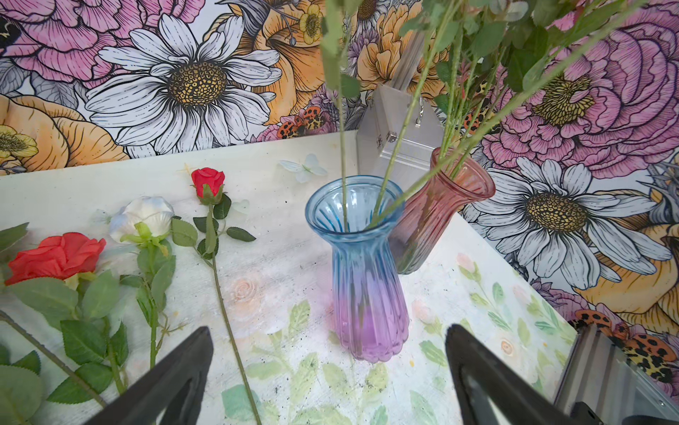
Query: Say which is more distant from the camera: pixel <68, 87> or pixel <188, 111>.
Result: Pixel <188, 111>.
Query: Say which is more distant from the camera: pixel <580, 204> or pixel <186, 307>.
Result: Pixel <580, 204>.
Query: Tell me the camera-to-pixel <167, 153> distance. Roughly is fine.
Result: About 51 centimeters.
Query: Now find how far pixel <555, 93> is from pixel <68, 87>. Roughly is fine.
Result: About 87 centimeters.
